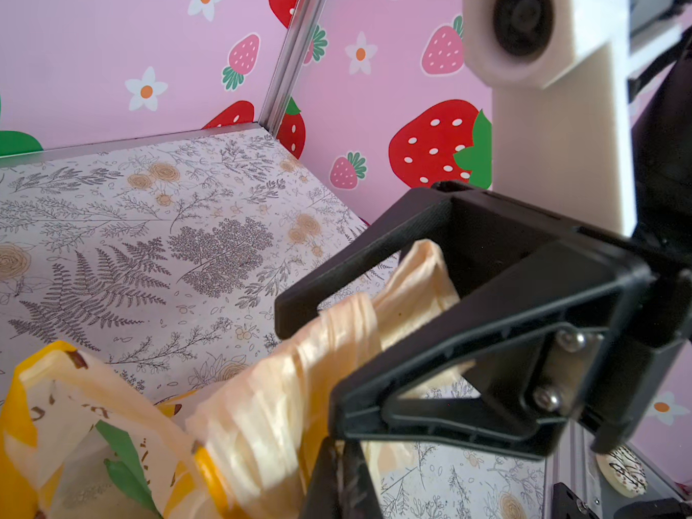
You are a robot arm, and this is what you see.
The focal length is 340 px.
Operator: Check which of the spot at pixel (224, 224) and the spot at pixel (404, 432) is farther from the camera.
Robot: The spot at pixel (224, 224)
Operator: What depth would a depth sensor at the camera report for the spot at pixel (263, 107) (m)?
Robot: Roughly 0.714 meters
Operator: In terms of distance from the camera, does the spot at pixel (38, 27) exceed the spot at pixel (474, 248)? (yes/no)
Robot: Yes
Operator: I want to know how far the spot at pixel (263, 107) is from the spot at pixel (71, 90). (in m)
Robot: Roughly 0.358 meters
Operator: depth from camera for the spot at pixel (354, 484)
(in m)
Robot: Roughly 0.074 meters
